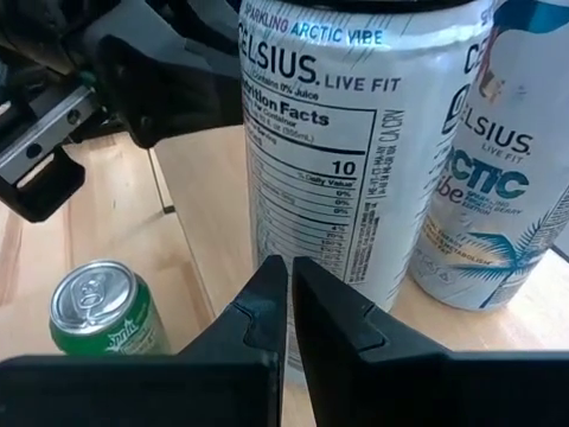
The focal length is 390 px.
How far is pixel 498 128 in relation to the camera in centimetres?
13.9

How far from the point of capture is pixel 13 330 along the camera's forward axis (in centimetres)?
34.4

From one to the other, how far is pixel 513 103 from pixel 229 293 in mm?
154

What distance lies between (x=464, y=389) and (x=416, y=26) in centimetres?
6.4

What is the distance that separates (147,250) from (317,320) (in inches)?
14.67

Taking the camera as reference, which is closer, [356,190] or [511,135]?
[356,190]

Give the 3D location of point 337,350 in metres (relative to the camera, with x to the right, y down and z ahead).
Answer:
(0.009, 0.024, 0.068)

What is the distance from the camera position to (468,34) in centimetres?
7.8

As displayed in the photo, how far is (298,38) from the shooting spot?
0.251ft

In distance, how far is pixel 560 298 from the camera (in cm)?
21.1

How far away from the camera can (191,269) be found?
1.315 feet

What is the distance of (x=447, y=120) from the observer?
0.092 metres

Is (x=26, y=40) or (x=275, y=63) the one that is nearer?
(x=275, y=63)

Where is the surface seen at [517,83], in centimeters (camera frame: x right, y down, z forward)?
(7.5, -4.2, 12.8)

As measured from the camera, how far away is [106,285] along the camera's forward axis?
0.783 feet

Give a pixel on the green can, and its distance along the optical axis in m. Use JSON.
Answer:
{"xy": [106, 311], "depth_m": 0.224}

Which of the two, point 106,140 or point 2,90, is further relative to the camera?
point 106,140

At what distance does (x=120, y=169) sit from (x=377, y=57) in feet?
1.689
